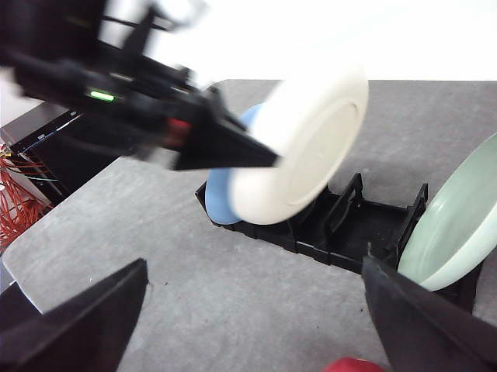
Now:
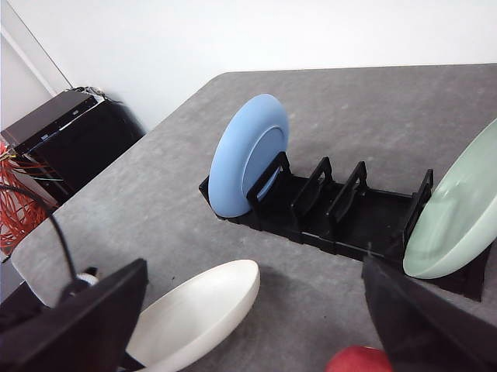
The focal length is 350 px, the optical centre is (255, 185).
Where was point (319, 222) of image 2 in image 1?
[314, 231]
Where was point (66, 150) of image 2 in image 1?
[62, 151]
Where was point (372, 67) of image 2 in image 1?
[370, 79]
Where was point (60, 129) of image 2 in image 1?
[57, 129]
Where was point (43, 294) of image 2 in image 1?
[35, 295]
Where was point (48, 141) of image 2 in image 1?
[44, 141]
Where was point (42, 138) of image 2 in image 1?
[38, 137]
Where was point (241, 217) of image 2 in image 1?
[237, 224]
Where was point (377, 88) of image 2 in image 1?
[375, 101]
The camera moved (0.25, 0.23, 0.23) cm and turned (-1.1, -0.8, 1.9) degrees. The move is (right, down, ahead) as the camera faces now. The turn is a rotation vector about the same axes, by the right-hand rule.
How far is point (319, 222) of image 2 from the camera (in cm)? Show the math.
Same point in image 1: (314, 231)
Lens distortion: small
Without the rotation = (314, 231) rotated by (1.1, 0.8, -1.9) degrees = (320, 222)
Shift in x = 320 - 319 = 1 px, too small to triangulate
Depth by eye ≈ 50.9 cm
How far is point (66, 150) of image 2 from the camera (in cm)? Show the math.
Same point in image 1: (62, 151)
Lens distortion: small
Without the rotation = (62, 151) rotated by (1.1, 0.8, -1.9) degrees = (67, 151)
Shift in x = 67 - 66 = 1 px, too small to triangulate
Depth by eye ≈ 161.2 cm
